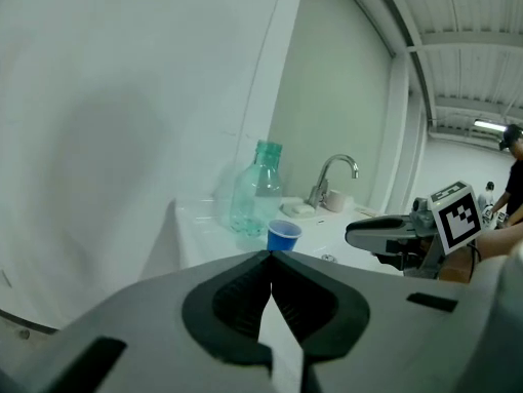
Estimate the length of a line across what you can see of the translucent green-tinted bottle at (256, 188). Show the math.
Physical size: about 12.1 cm
Edges: (234, 185), (281, 193)
Apparent size = sqrt((281 - 234)^2 + (193 - 185)^2) = 48 px
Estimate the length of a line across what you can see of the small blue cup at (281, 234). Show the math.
Physical size: about 6.1 cm
Edges: (268, 234), (300, 236)
Apparent size = sqrt((300 - 268)^2 + (236 - 234)^2) = 32 px
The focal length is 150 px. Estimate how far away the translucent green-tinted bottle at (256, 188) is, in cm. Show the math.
Depth = focal length * physical size / apparent size = 150 * 12.1 / 48 = 37.8 cm
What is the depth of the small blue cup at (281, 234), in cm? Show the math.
Depth = focal length * physical size / apparent size = 150 * 6.1 / 32 = 28.6 cm
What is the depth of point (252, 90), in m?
0.436
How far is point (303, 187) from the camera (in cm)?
89.2
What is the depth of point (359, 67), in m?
1.009
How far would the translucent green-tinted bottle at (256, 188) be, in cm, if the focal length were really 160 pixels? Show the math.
Depth = focal length * physical size / apparent size = 160 * 12.1 / 48 = 40.3 cm
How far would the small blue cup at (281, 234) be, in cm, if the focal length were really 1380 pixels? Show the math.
Depth = focal length * physical size / apparent size = 1380 * 6.1 / 32 = 263.1 cm
